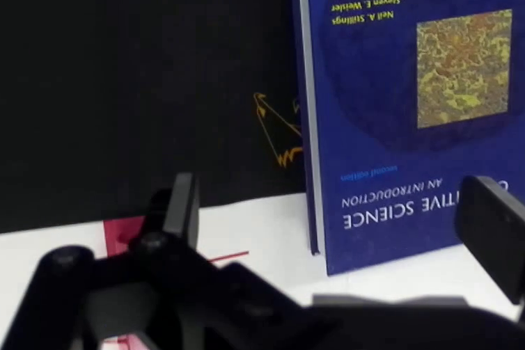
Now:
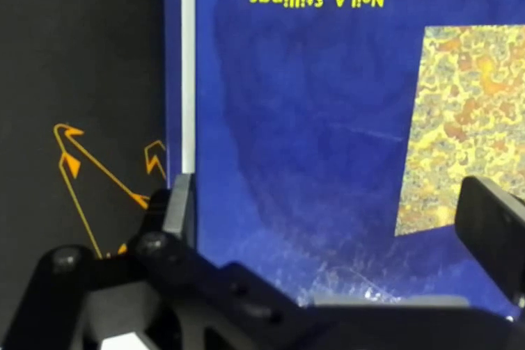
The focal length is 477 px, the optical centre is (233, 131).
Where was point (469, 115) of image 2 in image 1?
[450, 63]
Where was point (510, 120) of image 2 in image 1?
[476, 64]
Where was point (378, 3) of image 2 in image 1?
[390, 16]
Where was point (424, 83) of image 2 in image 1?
[420, 49]
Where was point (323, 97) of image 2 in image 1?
[370, 61]
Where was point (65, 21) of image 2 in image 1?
[251, 42]
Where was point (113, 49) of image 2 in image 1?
[271, 52]
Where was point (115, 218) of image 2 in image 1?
[282, 137]
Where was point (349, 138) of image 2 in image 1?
[385, 79]
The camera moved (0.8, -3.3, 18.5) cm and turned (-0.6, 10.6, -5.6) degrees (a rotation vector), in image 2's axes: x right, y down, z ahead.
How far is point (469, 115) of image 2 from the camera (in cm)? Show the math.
In image 1: (450, 63)
Lens distortion: small
With the camera's turn undone = (450, 63) rotated by (0.6, -10.6, 5.6) degrees = (356, 78)
Shift in x = 356 − 469 = -113 px
Pixels from centre = 356 − 233 = 123 px
Depth = (focal length × move right − pixels from centre × move ahead) / shift = (477 × 0.8 − 123 × 18.5) / (-113) = (381.6 − 2275.5) / (-113) = -1893.9 / (-113) = 16.8 cm
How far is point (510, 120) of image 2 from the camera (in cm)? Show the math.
In image 1: (476, 64)
Lens distortion: small
With the camera's turn undone = (476, 64) rotated by (0.6, -10.6, 5.6) degrees = (379, 82)
Shift in x = 379 − 510 = -131 px
Pixels from centre = 379 − 233 = 146 px
Depth = (focal length × move right − pixels from centre × move ahead) / shift = (477 × 0.8 − 146 × 18.5) / (-131) = (381.6 − 2701) / (-131) = -2319.4 / (-131) = 17.7 cm
